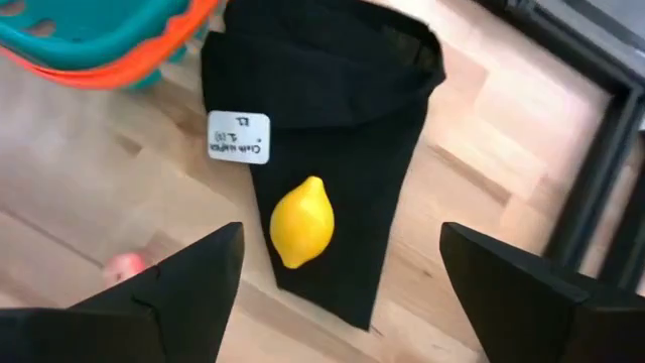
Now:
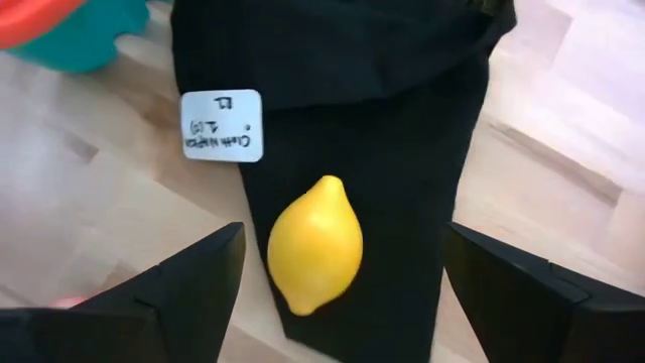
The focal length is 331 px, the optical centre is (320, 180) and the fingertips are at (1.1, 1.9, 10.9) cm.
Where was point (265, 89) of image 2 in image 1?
[272, 113]
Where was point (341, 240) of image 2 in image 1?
[320, 220]
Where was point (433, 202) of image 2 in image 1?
[383, 197]
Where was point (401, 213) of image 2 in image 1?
[361, 203]
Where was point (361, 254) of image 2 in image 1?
[333, 229]
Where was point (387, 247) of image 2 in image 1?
[351, 226]
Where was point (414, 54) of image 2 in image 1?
[376, 96]
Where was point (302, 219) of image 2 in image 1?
[294, 204]
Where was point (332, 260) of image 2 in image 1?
[314, 233]
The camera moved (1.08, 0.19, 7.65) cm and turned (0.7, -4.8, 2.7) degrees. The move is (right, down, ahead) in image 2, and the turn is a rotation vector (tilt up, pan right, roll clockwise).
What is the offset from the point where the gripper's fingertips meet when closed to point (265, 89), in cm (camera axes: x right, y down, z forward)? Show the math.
In image 1: (272, 113)
Lens distortion: small
Without the rotation = (272, 113) rotated by (-0.7, 4.8, -2.7) degrees = (297, 119)
Shift in x = 297 - 265 = 32 px
Pixels from centre = 297 - 320 = -23 px
Depth = (focal length × move right - pixels from centre × move ahead) / shift = (331 × 1.08 - (-23) × 7.65) / 32 = (357.48 - (-175.95)) / 32 = 533.43 / 32 = 16.7 cm
Right of the camera = (x - centre x) × depth / focal length = (265 - 320) × 16.7 / 331 = -2.8 cm
Down from the camera = (y - centre y) × depth / focal length = (89 - 180) × 16.7 / 331 = -4.6 cm
Offset = (right, down, depth) - fingertips = (-2.8, -4.6, 16.7) - (1.1, 1.9, 10.9) = (-3.9, -6.5, 5.8) cm
Would the fingertips close on that exact spot? no
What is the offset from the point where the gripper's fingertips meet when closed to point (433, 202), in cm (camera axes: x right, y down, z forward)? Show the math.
In image 1: (383, 197)
Lens distortion: small
Without the rotation = (383, 197) rotated by (-0.7, 4.8, -2.7) degrees = (413, 198)
Shift in x = 413 - 433 = -20 px
Pixels from centre = 413 - 320 = 93 px
Depth = (focal length × move right - pixels from centre × move ahead) / shift = (331 × 1.08 - 93 × 7.65) / (-20) = (357.48 - 711.45) / (-20) = -353.97 / (-20) = 17.7 cm
Right of the camera = (x - centre x) × depth / focal length = (433 - 320) × 17.7 / 331 = 6.0 cm
Down from the camera = (y - centre y) × depth / focal length = (202 - 180) × 17.7 / 331 = 1.2 cm
Offset = (right, down, depth) - fingertips = (6.0, 1.2, 17.7) - (1.1, 1.9, 10.9) = (4.9, -0.7, 6.8) cm
Would the fingertips close on that exact spot? no
